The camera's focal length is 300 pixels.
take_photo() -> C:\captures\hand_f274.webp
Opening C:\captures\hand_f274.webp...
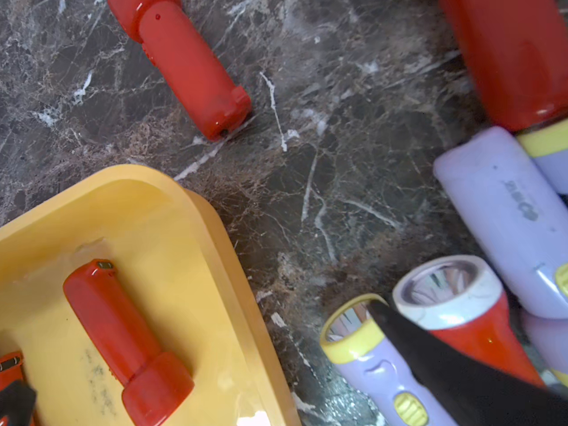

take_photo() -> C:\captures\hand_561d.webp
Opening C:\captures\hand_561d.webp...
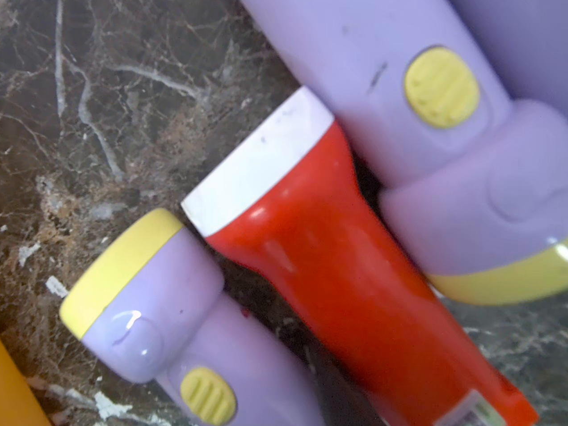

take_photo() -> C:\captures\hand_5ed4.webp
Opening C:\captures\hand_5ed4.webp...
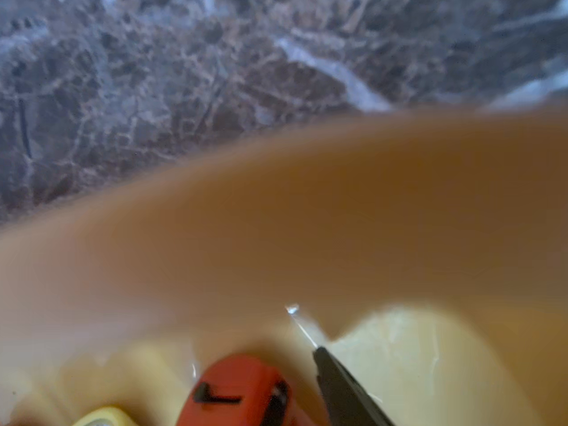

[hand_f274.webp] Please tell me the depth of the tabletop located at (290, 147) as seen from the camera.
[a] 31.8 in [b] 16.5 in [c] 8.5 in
[c]

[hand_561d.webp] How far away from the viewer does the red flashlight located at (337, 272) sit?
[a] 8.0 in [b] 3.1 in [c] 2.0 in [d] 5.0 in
[b]

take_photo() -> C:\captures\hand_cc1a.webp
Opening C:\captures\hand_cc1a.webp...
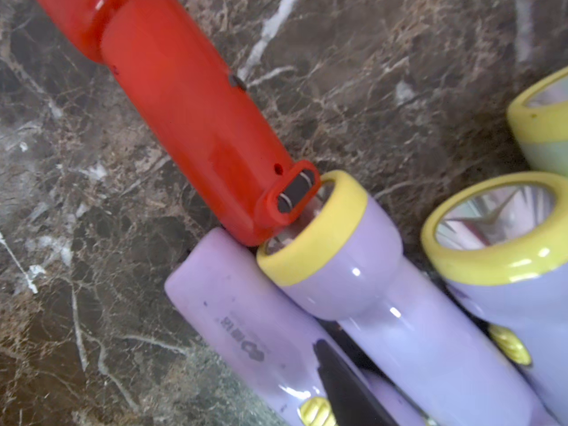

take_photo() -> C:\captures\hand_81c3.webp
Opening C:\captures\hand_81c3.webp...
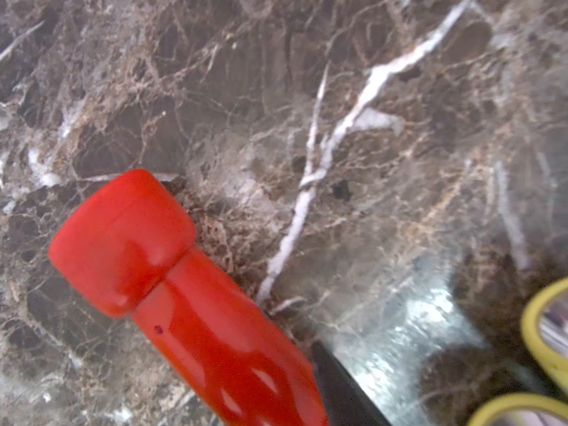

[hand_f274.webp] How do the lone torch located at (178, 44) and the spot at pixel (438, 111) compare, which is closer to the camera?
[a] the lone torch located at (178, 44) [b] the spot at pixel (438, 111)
[a]

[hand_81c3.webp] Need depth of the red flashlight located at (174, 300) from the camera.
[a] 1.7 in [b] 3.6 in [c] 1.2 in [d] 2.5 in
[b]

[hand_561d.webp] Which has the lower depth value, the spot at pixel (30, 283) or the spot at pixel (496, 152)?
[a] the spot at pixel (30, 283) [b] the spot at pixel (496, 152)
[b]

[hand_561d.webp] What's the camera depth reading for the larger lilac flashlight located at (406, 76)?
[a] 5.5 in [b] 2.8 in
[b]

